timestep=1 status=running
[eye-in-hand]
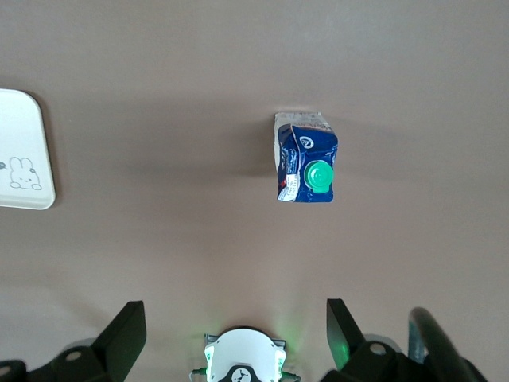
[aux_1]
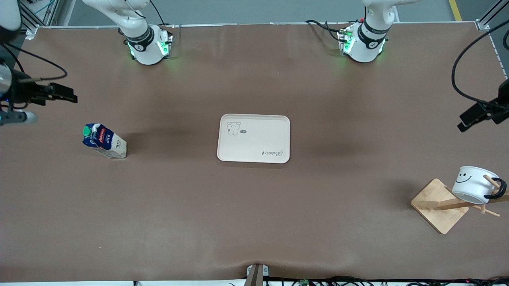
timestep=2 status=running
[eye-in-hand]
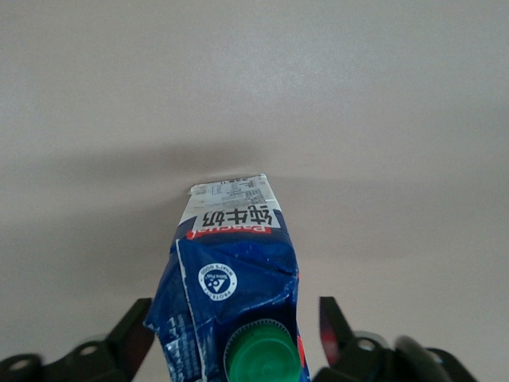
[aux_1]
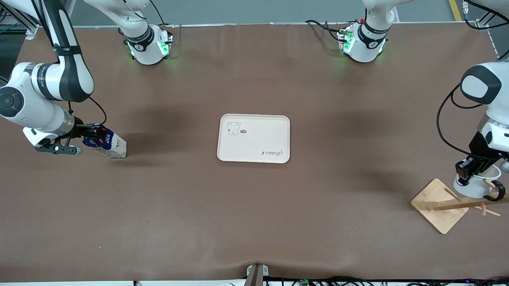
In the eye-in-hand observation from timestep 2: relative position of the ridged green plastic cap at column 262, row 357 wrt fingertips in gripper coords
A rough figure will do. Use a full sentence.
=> To bring the fingertips to the ridged green plastic cap at column 262, row 357, the gripper must move 13 millimetres right, 2 millimetres down and 41 millimetres back.
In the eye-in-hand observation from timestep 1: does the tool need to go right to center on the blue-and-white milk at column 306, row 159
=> Yes.
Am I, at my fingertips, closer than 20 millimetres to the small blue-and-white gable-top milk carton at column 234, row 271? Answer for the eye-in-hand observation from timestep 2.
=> No.
